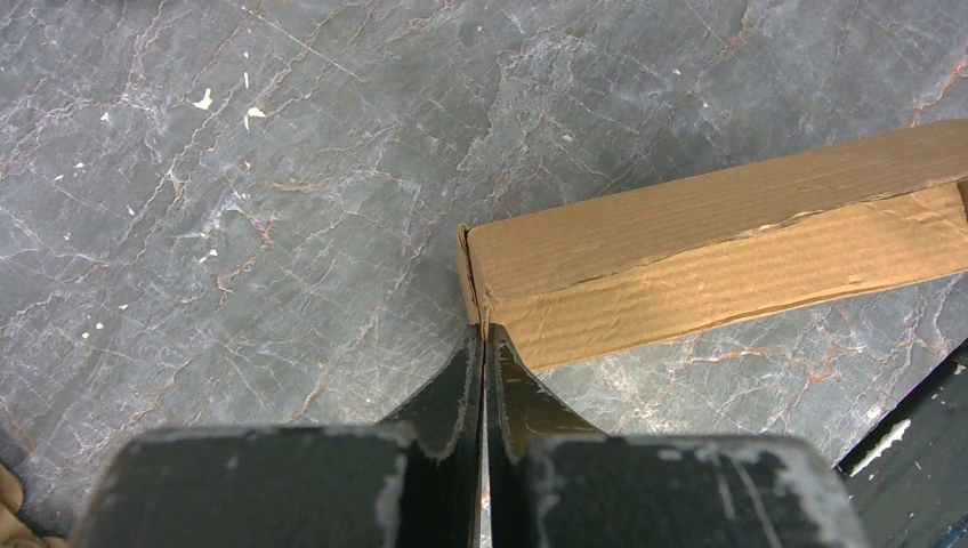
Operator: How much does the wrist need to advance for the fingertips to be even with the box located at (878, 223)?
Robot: about 4.4 cm
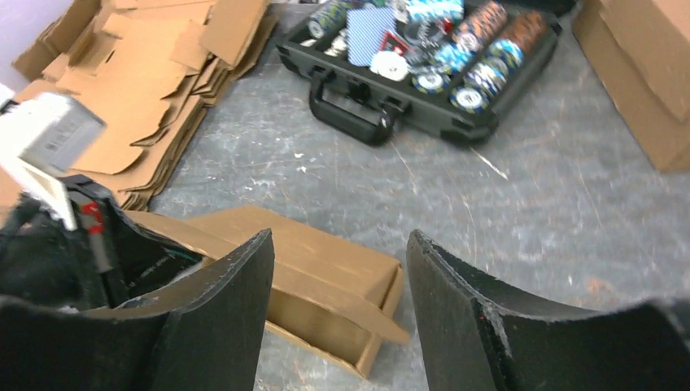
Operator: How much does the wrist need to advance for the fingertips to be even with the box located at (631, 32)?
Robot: about 29.4 cm
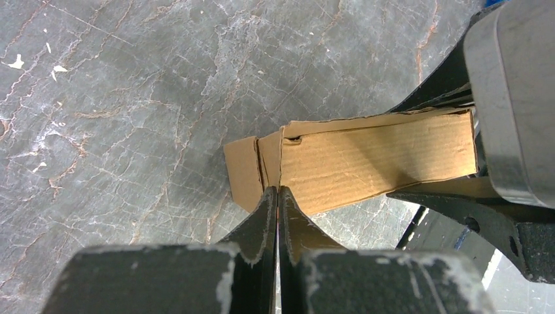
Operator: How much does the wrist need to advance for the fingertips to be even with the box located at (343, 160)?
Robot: about 2.9 cm
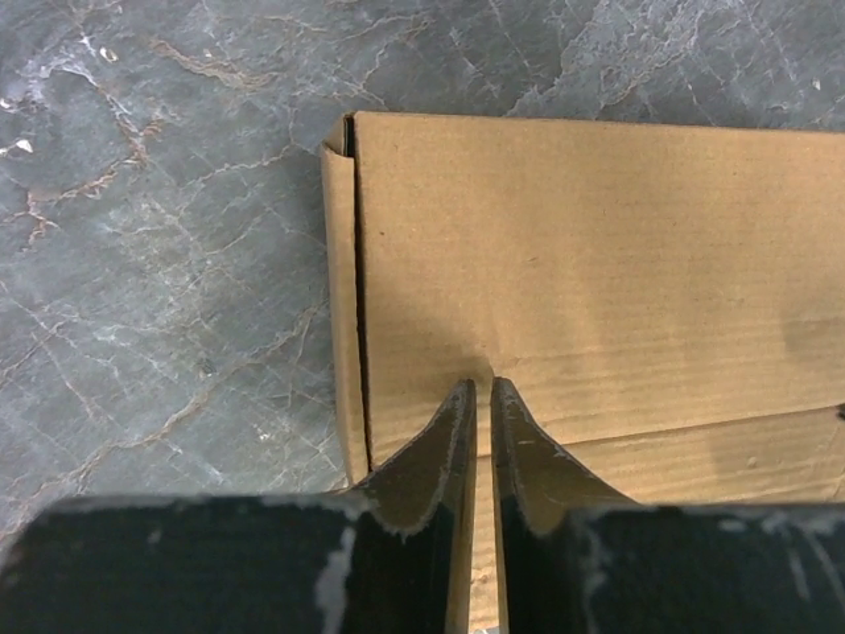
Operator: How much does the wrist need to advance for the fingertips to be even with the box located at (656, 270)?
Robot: about 2.9 cm
